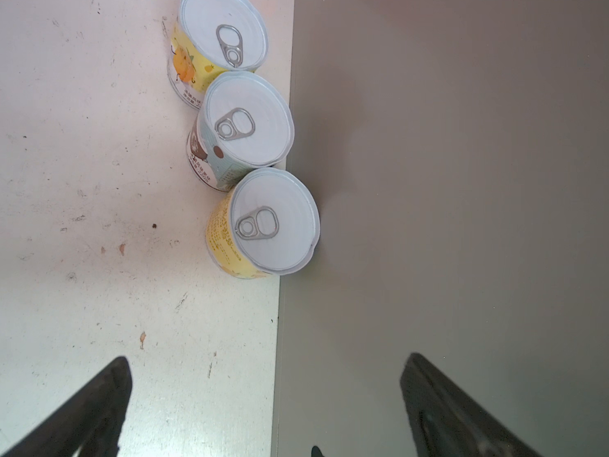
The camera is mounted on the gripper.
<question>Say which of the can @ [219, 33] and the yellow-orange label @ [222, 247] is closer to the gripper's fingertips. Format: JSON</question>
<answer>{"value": "yellow-orange label"}</answer>
